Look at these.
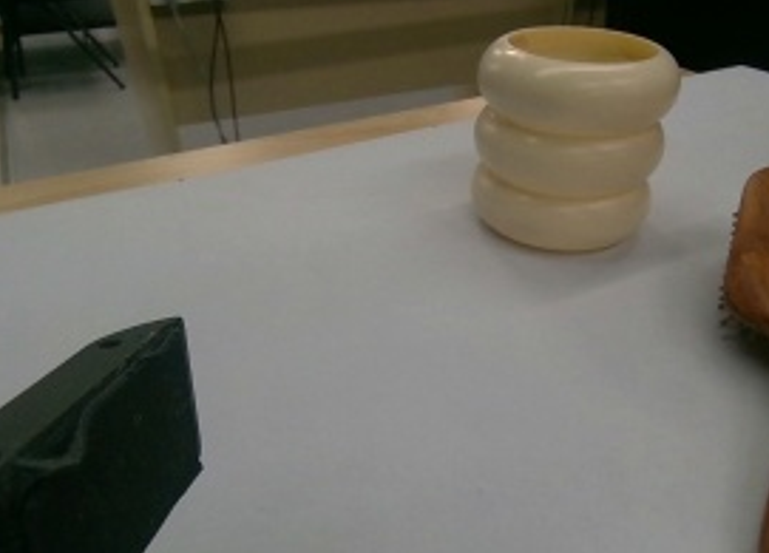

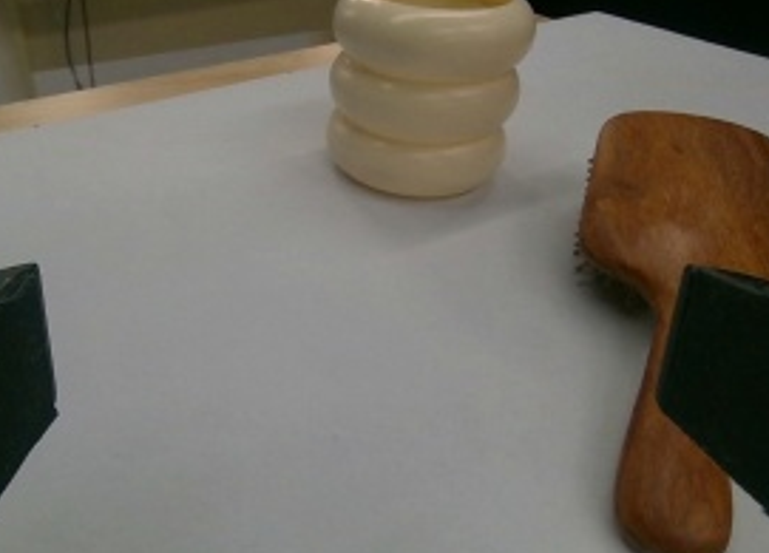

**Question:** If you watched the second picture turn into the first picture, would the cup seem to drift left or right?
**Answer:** Right

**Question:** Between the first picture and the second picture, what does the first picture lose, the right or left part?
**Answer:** Right

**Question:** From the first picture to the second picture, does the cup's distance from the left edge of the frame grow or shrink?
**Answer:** Shrink

